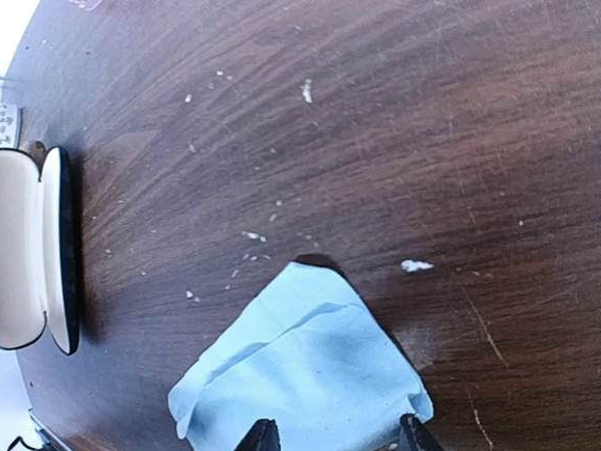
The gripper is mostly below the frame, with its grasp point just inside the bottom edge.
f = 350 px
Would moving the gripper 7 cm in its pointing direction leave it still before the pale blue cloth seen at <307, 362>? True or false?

False

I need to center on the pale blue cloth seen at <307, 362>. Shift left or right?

Left

